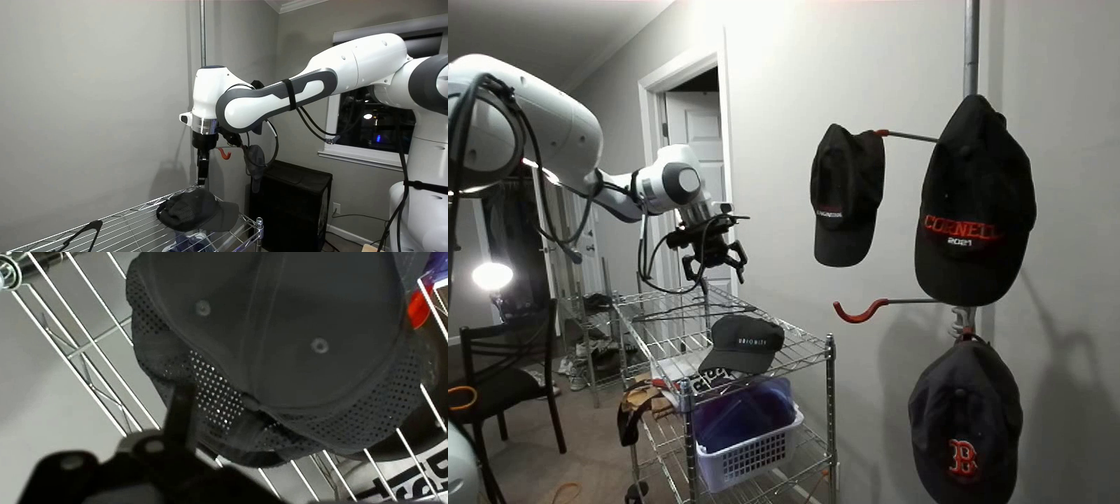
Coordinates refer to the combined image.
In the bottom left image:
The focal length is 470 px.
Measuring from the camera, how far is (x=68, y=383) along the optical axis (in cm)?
78.9

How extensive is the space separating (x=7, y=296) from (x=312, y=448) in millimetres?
641

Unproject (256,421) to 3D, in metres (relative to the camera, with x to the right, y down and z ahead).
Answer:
(0.022, 0.030, 0.314)

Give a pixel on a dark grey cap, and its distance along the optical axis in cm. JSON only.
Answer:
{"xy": [266, 289], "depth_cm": 22.9}

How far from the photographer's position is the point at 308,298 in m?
0.226

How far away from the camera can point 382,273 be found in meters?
0.219

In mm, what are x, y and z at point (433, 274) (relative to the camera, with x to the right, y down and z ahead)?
(202, -100, 442)

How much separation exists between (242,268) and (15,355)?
0.608 meters

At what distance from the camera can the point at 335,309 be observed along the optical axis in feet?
0.741

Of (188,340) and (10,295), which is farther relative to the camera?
(10,295)

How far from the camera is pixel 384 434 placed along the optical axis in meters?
0.280

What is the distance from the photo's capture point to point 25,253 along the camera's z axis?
0.371m

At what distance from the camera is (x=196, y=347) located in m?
0.264

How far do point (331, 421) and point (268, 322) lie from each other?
0.076 meters

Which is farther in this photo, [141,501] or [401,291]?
[401,291]

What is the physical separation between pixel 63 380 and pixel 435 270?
1.935ft

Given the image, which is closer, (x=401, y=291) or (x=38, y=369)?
(x=401, y=291)

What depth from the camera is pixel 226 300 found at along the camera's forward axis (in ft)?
0.780
